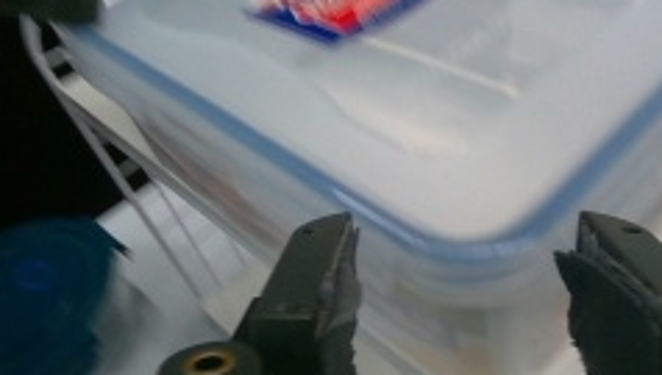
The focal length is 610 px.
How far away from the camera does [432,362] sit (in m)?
0.157

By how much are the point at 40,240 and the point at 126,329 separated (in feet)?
0.296

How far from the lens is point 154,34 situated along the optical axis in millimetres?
226

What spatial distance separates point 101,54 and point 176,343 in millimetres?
289

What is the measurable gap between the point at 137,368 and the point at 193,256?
0.103 metres

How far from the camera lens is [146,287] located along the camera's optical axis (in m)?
0.505

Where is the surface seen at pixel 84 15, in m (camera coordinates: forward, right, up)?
(0.214, -0.079, 0.056)

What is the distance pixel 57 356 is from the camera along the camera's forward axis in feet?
1.300

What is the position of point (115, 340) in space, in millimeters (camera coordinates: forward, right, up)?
(456, -154, -112)

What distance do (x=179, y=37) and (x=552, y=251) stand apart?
16.3 centimetres

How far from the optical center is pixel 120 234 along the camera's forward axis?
0.560 metres

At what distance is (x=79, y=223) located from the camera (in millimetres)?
479

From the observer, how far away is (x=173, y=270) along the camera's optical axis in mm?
511

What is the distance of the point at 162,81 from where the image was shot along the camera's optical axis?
19.7 centimetres

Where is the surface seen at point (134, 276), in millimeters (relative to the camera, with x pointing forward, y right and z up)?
(517, -158, -74)

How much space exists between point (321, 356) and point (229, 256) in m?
0.440

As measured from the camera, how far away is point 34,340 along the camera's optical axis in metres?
0.408

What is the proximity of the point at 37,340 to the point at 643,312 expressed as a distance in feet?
1.355
